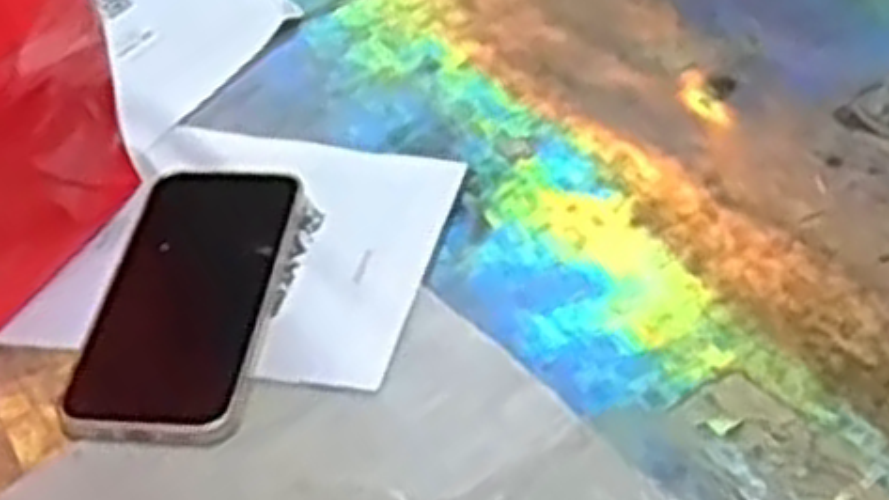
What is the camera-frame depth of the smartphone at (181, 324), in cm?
60.4
